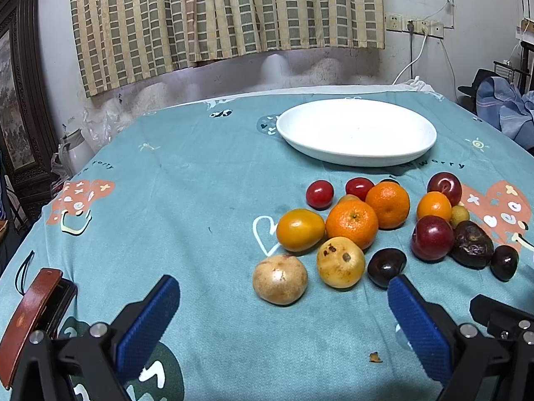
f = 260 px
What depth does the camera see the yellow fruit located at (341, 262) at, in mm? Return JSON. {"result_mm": 178}
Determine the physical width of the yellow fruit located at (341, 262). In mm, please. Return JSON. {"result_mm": 37}
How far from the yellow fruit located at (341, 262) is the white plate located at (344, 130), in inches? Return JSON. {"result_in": 11.9}
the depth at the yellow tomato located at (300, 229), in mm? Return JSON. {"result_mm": 211}
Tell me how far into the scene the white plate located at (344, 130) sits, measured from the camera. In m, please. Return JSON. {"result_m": 0.421}
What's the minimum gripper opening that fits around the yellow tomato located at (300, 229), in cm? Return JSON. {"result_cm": 4.1}
